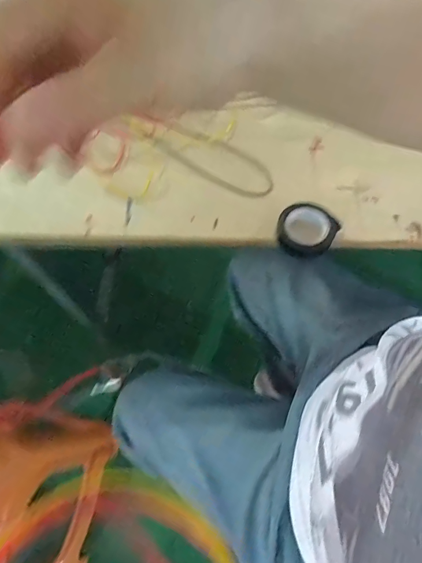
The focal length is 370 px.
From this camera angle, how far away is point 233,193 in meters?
0.423

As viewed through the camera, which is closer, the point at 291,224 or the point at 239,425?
the point at 291,224

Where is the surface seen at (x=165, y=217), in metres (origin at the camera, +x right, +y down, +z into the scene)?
(-0.051, -0.070, 0.404)

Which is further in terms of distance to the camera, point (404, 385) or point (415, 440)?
point (404, 385)

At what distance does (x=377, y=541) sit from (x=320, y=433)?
0.166 meters

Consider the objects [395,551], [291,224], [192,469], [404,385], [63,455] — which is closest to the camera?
[395,551]

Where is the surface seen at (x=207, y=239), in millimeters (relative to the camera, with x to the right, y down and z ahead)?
(-4, -46, 398)

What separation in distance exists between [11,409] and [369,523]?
804mm

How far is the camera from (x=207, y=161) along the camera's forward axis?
42.6 cm

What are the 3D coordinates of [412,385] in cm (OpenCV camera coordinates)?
(10.4, 5.4, 19.0)

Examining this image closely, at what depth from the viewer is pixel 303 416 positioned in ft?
1.411

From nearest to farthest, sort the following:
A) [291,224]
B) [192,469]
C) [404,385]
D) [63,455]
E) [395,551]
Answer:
[395,551] → [404,385] → [291,224] → [192,469] → [63,455]

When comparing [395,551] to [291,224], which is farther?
[291,224]

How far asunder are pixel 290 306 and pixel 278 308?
0.023 m

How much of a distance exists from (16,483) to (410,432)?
0.648 meters

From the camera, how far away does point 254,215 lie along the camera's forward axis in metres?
0.418

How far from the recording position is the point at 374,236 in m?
0.402

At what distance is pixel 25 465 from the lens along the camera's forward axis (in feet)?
2.100

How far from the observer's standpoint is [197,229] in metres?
0.402

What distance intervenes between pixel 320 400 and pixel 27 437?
571 mm

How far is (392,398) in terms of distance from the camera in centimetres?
19.9

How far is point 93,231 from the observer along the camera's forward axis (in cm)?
40.3
